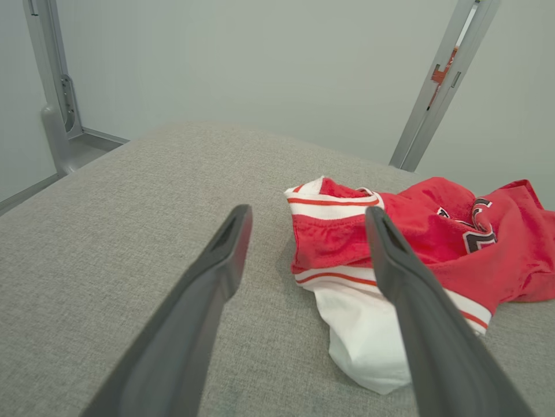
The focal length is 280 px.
nearer item, the spot at (115, 318) vs the spot at (171, 138)	the spot at (115, 318)
range to the spot at (259, 394)	16.9cm
the spot at (551, 193) depth from viewpoint	65.6cm
the spot at (278, 145) to the spot at (470, 309) depth separation	24.4cm
